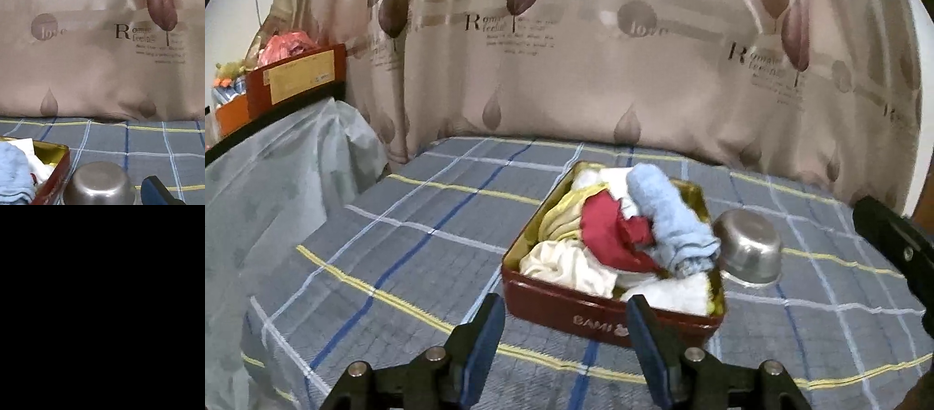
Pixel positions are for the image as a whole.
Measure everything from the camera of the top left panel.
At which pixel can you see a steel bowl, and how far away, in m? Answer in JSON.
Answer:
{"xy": [100, 195], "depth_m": 0.265}

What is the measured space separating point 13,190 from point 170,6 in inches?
18.73

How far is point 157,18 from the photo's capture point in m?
0.44

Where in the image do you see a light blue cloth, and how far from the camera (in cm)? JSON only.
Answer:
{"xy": [8, 178], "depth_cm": 22.4}

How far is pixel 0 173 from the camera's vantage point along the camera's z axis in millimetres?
225

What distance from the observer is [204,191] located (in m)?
0.31

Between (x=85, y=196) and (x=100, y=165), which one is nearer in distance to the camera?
(x=85, y=196)

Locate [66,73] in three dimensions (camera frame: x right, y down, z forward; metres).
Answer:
(-0.100, -0.081, 0.561)

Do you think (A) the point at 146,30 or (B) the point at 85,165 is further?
(A) the point at 146,30

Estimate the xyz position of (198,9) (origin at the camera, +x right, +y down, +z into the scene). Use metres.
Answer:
(0.277, -0.254, 0.474)

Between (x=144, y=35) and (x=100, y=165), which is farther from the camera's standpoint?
(x=144, y=35)

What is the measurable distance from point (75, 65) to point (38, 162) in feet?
1.04

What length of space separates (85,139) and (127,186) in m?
0.22

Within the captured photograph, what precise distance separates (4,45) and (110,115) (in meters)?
0.37

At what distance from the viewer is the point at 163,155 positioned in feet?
1.40

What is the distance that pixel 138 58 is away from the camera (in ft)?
1.70

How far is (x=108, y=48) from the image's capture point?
0.54 meters

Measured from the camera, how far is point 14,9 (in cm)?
50.1

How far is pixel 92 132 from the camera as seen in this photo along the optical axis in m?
0.52
